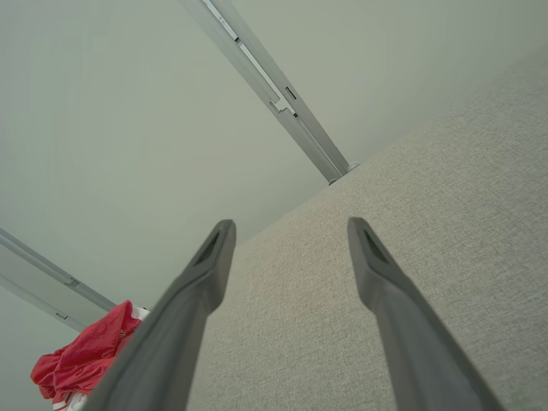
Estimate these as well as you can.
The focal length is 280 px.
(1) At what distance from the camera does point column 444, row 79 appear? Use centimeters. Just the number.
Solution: 62.1
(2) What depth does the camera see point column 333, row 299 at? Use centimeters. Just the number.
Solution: 27.4
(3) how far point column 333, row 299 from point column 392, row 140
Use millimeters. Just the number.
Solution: 558
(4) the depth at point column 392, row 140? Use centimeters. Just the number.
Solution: 70.6
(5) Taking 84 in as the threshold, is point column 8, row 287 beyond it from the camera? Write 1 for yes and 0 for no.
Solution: 0
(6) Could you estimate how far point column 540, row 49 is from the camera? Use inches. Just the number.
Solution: 14.1
